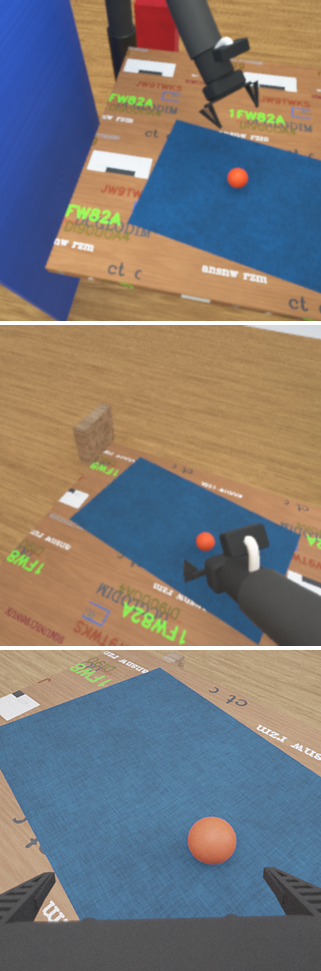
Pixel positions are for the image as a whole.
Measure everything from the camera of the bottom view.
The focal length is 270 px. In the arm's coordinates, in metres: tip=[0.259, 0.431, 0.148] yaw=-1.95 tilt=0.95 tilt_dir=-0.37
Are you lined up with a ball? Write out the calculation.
Ball: pixel (211, 840)
Going straight down, the gripper lands at: (160, 934)
Gap right in the image: about 0.044 m
Gap up in the image: about 0.063 m
Image right, in the arm's axes = (cos(yaw), sin(yaw)) = (cos(-1.95), sin(-1.95)) = (-0.370, -0.929)
Image up, in the arm's axes = (-sin(yaw), cos(yaw)) = (0.929, -0.370)
Move = gap right * image right + gap up * image up = 0.044 * (-0.370, -0.929) + 0.063 * (0.929, -0.370) = (0.042, -0.064) m
New position = tip + move = (0.259, 0.431) + (0.042, -0.064) = (0.301, 0.367) m
Distance to move = sqrt(0.042^2 + (-0.064)^2) = 0.077 m
Lined up (within 0.02 m)? 0.077 >= 0.02, so no
